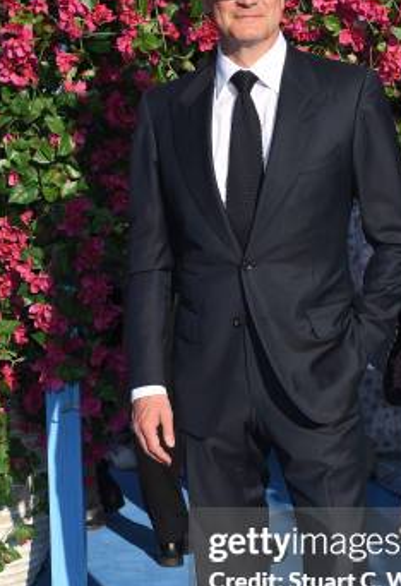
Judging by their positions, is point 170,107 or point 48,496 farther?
point 48,496

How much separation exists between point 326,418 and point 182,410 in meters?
0.35

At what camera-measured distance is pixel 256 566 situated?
3866 mm

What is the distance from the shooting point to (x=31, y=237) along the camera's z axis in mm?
4685

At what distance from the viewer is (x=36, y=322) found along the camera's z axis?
4690 mm

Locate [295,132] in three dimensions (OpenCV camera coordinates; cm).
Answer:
(21, -35, 363)

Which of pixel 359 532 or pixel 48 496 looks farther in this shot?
pixel 48 496

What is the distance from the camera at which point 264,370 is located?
145 inches

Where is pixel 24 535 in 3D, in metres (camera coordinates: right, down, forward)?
(-0.54, 0.75, 5.02)

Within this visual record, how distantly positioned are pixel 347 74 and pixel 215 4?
1.12 feet

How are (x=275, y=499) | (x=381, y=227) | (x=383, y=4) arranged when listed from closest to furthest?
1. (x=381, y=227)
2. (x=383, y=4)
3. (x=275, y=499)

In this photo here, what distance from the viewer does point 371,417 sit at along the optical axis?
7.44m

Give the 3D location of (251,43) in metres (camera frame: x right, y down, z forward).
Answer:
(0.11, -0.55, 3.63)

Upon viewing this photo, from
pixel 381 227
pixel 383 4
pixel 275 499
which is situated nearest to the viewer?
pixel 381 227

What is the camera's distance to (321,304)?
368cm

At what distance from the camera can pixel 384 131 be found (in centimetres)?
368

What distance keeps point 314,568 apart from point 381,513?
3096 millimetres

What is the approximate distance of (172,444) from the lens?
3.77 meters

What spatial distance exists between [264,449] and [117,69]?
1.32 metres

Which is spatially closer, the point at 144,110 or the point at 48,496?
the point at 144,110

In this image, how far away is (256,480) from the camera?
151 inches

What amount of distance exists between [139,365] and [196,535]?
430mm

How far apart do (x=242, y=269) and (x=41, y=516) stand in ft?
5.85
